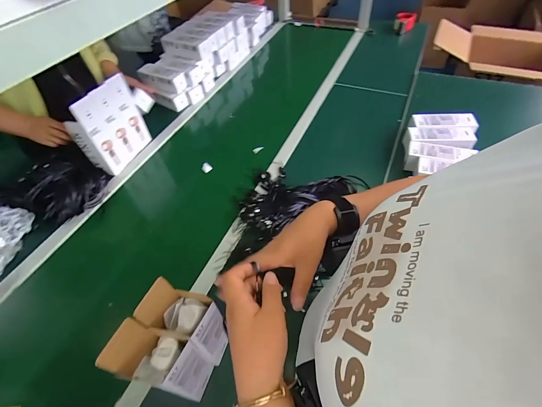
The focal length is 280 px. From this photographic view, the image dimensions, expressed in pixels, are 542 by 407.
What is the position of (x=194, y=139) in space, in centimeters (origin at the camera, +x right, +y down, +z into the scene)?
(-36.8, -30.6, 137.3)

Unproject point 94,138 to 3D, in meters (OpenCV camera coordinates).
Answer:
(-0.502, -0.185, 0.817)

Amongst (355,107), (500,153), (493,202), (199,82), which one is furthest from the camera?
(355,107)

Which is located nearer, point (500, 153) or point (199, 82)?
point (500, 153)

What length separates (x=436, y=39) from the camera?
139.3 cm

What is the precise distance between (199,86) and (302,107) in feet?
2.982

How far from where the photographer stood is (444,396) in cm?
14.6

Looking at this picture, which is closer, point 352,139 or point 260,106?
point 352,139

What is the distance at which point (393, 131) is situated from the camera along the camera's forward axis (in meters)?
1.486

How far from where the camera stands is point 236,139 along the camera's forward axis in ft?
5.095

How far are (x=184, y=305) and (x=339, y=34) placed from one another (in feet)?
5.503

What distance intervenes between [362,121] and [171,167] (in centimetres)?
95.9

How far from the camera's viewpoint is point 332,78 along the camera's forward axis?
49.06 inches

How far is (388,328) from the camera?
0.191 m

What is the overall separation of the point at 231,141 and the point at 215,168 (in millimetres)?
167

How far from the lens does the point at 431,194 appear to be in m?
0.247

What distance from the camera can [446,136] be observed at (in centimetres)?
84.5

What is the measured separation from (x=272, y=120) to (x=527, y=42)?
1371mm

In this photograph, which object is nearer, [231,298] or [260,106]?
[231,298]

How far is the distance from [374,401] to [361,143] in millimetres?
1475

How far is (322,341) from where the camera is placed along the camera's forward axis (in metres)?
0.228

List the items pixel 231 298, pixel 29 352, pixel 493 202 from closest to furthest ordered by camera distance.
pixel 493 202
pixel 231 298
pixel 29 352

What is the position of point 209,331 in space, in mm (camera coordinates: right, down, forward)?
(-102, 212, 470)
